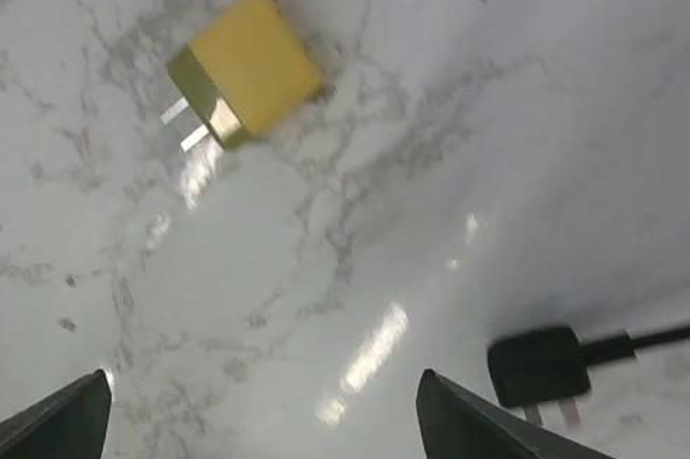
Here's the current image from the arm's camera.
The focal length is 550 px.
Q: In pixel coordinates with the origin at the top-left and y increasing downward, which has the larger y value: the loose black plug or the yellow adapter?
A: the loose black plug
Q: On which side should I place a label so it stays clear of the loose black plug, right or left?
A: left
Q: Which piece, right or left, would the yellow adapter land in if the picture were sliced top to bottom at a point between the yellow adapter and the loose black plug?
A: left
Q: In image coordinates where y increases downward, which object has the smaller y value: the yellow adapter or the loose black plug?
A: the yellow adapter
